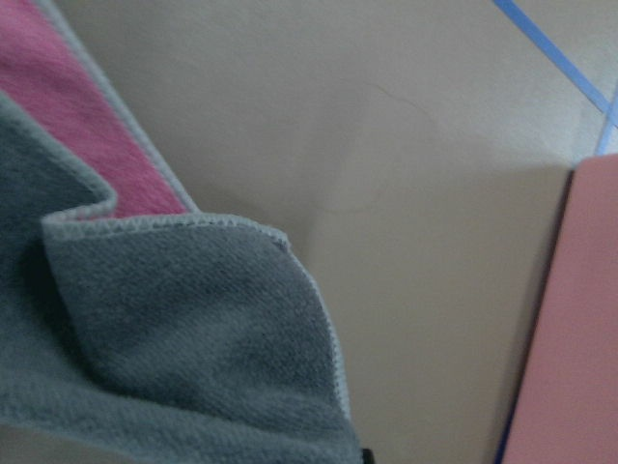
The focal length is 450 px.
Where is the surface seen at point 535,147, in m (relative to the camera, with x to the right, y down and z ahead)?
(0.146, -0.054, 0.288)

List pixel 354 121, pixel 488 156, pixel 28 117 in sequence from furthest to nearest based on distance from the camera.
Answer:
pixel 488 156 → pixel 354 121 → pixel 28 117

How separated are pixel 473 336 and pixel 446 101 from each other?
0.466 ft

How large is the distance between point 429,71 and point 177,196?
0.153 meters

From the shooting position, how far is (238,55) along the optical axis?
0.627ft

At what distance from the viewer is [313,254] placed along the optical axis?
21.6 cm

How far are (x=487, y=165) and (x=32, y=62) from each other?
23.3cm

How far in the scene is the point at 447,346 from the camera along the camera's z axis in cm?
26.4

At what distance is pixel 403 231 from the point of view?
0.793ft

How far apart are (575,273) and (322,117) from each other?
200mm

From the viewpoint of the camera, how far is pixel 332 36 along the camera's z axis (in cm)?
21.2

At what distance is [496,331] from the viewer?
28.5cm

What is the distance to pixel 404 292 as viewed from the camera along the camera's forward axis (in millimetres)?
245

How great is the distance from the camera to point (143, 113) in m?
0.175

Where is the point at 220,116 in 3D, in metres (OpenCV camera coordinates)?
(-0.038, -0.048, 0.189)

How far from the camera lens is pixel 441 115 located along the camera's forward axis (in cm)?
24.8

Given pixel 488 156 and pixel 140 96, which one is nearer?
pixel 140 96

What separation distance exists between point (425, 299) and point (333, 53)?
0.461 feet

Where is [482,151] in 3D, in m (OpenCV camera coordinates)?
(0.102, -0.047, 0.266)

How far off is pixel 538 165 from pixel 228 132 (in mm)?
209

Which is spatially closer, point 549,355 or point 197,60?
point 197,60

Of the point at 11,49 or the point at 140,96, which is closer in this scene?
the point at 11,49

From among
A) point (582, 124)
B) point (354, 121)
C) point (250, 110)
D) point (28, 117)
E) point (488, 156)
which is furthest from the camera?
point (582, 124)
